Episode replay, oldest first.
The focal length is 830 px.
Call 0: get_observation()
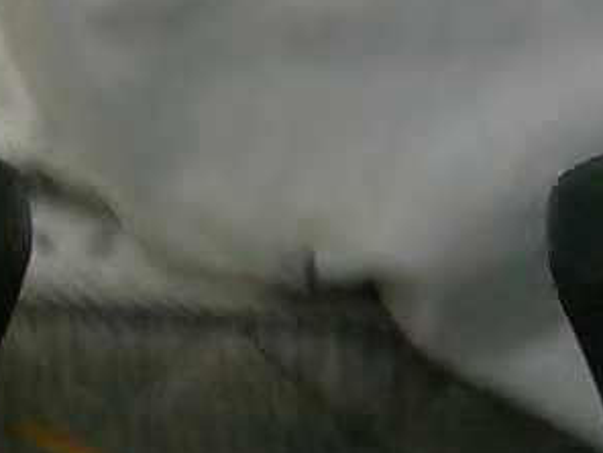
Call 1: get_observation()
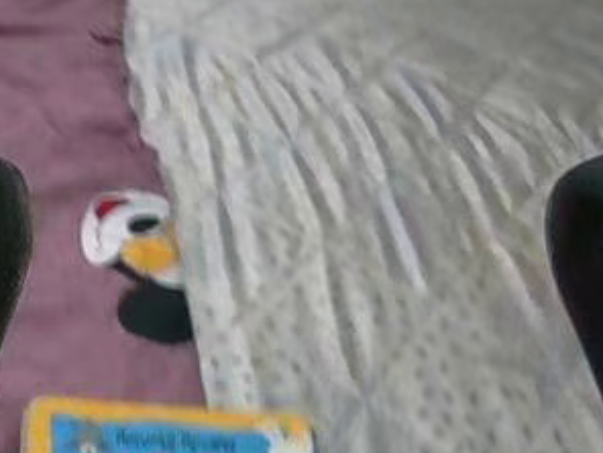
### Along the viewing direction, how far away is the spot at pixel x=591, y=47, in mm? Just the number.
916

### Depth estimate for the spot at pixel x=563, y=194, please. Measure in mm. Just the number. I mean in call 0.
101

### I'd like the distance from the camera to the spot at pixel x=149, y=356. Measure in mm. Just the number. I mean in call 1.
497

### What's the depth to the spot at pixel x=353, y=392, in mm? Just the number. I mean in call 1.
528

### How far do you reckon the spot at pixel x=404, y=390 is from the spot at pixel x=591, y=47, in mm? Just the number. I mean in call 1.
545

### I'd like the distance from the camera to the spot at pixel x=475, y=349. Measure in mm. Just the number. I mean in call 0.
216

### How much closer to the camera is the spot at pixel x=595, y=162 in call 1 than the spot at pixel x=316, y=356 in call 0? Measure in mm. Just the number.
147

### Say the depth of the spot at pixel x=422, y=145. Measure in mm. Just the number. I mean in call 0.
194

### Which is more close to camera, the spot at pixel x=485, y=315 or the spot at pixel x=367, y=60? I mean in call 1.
spot at pixel x=485, y=315

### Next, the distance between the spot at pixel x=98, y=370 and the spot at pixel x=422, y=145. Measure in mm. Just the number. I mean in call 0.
117

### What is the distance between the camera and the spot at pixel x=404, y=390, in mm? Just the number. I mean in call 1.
536

